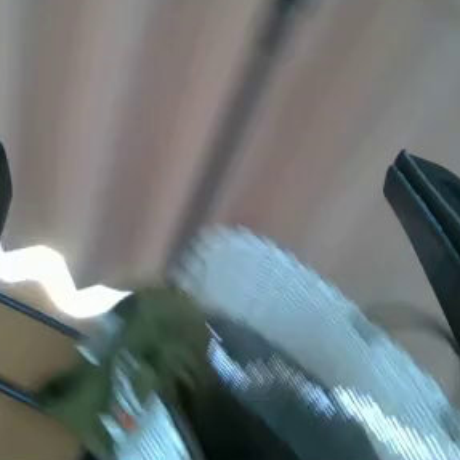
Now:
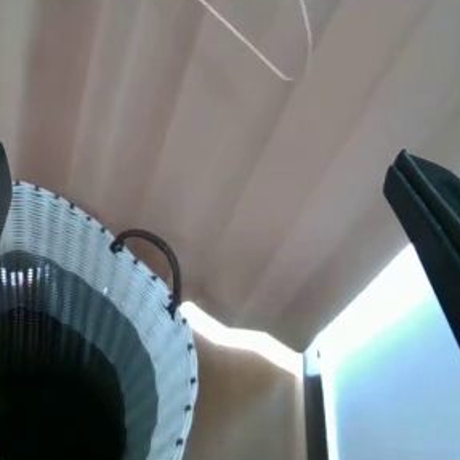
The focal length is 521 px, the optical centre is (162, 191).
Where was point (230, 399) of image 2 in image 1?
out of view
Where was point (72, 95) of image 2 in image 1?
[302, 145]
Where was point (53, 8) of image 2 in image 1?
[315, 45]
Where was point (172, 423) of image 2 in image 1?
out of view
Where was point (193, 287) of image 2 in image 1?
hidden
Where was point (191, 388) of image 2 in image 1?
out of view
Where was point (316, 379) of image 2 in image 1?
out of view
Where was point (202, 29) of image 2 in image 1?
out of view
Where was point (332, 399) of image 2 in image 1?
out of view
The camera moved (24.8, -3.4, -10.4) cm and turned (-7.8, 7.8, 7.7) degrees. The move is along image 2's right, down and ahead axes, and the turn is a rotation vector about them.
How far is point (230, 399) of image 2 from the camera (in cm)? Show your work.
Same point in image 1: out of view, so can't triangulate
Estimated depth ≈ 112.6 cm
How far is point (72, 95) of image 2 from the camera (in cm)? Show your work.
Same point in image 1: (302, 145)
Lens distortion: small
Corrected for the turn = (302, 145) rotated by (7.8, -7.8, -7.7) degrees = (219, 61)
Parallax in x = 219 − 72 = 147 px
Pixels from centre = 219 − 162 = 57 px
Depth = (focal length × move right − pixels from centre × move ahead) / parallax = (521 × 24.8 − 57 × (-10.4)) / 147 = (12920.8 − (-592.8)) / 147 = 13513.6 / 147 = 91.9 cm
